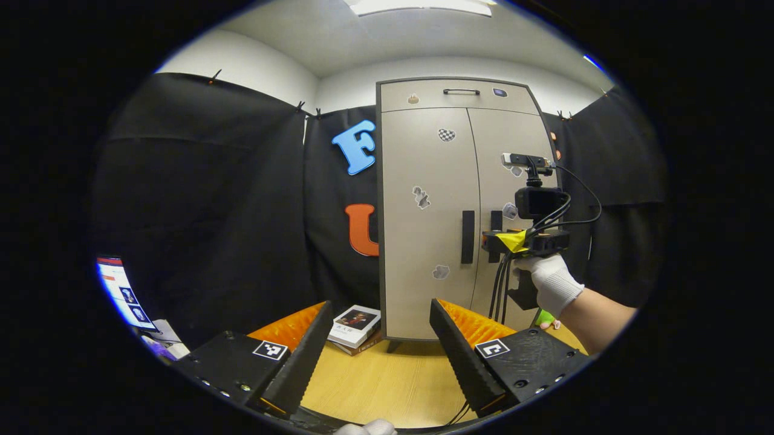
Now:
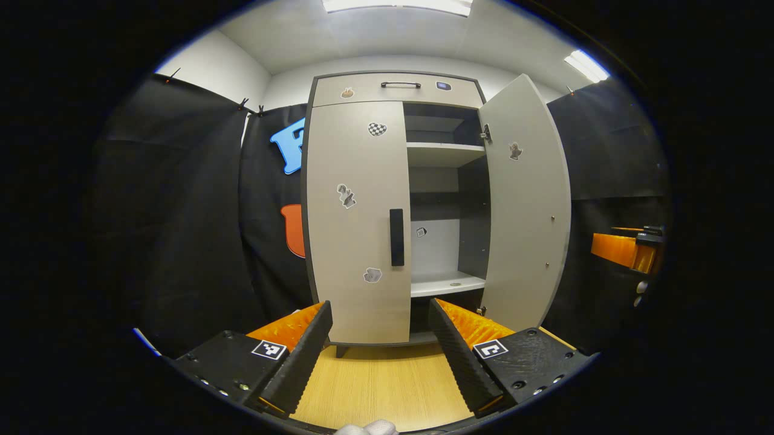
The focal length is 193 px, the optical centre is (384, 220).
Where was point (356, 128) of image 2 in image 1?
[426, 134]
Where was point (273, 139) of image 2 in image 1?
[335, 141]
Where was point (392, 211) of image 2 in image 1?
[464, 213]
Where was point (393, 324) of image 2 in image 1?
hidden
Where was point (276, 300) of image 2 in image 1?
[332, 295]
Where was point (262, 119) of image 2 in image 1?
[321, 122]
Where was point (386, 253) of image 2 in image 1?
[456, 251]
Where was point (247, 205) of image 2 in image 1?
[311, 203]
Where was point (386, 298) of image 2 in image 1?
[449, 294]
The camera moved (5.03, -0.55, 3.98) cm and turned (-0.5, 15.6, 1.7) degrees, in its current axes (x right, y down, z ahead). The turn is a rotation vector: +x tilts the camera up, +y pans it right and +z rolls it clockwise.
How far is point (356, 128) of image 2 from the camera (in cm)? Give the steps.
Same point in image 1: (426, 134)
Lens distortion: too large to triangulate
Depth by eye ≈ 44.5 cm
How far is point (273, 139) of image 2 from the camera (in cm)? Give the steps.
Same point in image 1: (335, 141)
Lens distortion: too large to triangulate
Depth by eye ≈ 87.2 cm
